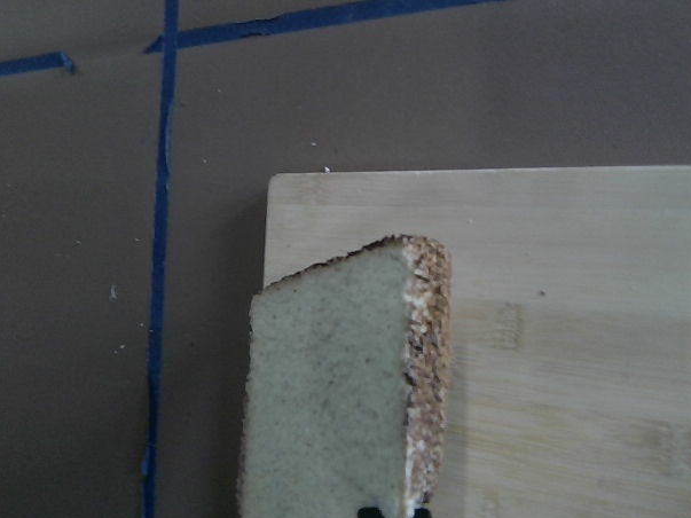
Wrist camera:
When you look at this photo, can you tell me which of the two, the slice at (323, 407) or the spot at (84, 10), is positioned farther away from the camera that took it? The spot at (84, 10).
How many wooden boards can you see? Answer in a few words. Just one board.
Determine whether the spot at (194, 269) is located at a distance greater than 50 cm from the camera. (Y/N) N.
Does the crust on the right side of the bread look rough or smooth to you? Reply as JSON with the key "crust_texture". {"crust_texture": "rough"}
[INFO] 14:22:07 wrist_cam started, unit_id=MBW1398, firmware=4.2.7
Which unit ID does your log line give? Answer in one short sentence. The unit ID is MBW1398.
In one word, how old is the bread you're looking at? Unknown
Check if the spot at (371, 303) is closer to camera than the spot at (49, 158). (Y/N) Y.
